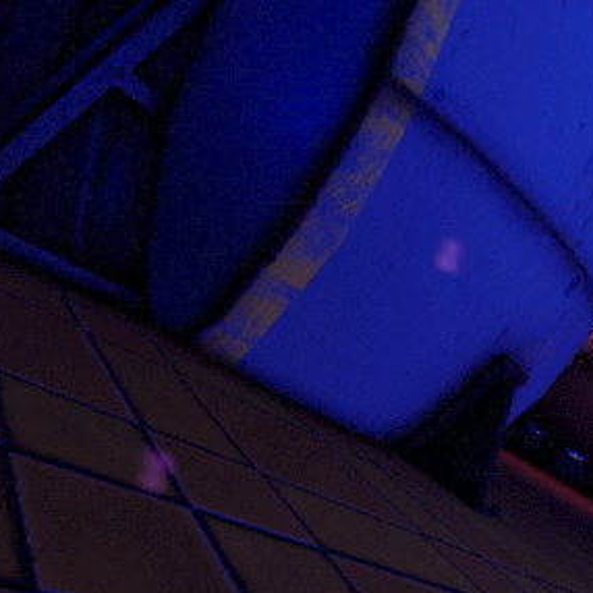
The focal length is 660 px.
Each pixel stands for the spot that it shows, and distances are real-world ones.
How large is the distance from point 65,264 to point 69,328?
894 millimetres

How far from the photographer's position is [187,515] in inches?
58.3

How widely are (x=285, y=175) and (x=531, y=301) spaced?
1896 mm

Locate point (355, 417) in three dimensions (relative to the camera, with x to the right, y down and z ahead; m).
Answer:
(0.39, 0.79, 4.21)

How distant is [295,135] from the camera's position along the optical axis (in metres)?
3.42

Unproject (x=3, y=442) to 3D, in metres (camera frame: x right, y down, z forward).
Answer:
(-0.58, 0.29, 1.32)

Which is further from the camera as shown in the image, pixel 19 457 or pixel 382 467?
pixel 382 467

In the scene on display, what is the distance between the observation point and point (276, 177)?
346cm

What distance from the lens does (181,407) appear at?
7.75 feet

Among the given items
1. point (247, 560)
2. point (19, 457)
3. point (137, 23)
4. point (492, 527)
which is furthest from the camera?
point (492, 527)

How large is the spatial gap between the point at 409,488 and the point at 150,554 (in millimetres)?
2477

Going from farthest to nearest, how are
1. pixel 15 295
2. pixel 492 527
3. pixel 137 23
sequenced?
pixel 492 527
pixel 137 23
pixel 15 295

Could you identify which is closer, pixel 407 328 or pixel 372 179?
pixel 372 179

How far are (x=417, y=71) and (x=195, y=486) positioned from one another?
2545 mm

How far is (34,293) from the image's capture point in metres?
2.77

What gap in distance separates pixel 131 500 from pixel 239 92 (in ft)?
8.00

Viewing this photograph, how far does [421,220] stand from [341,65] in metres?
0.90

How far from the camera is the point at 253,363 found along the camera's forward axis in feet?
12.6

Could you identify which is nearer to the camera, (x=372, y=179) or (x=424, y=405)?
(x=372, y=179)

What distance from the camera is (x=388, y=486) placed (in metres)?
3.18

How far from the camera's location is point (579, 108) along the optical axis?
3.92 m

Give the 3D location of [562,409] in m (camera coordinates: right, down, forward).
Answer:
(9.77, 4.19, 23.59)

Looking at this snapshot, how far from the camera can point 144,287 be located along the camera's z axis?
149 inches
